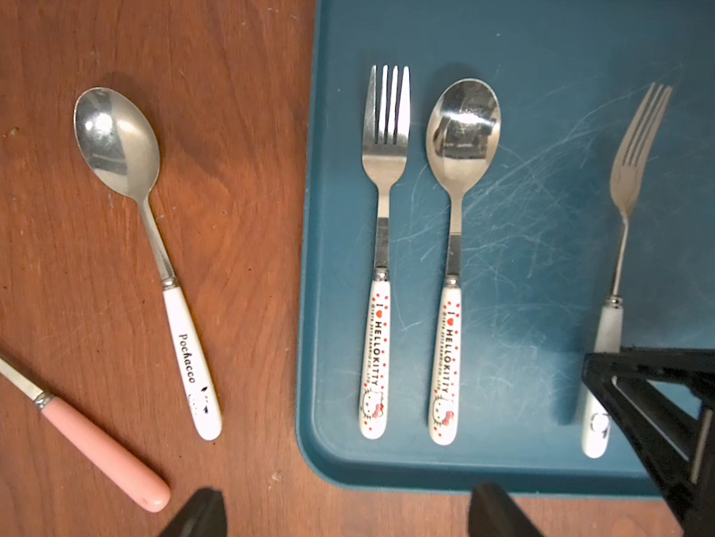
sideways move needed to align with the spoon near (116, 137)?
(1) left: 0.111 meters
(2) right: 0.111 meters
(1)
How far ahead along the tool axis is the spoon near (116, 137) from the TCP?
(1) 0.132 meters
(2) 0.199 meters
(1)
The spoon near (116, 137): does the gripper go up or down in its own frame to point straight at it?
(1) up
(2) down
(1)
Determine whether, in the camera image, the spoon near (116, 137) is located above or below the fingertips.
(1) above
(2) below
(1)
